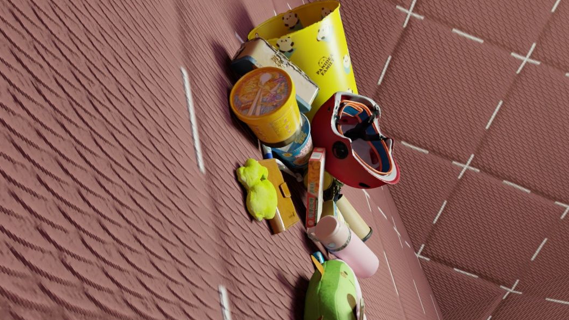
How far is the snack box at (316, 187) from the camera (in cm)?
104.9
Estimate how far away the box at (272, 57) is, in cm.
98.0
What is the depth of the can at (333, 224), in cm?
115.8
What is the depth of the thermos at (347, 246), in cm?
107.5
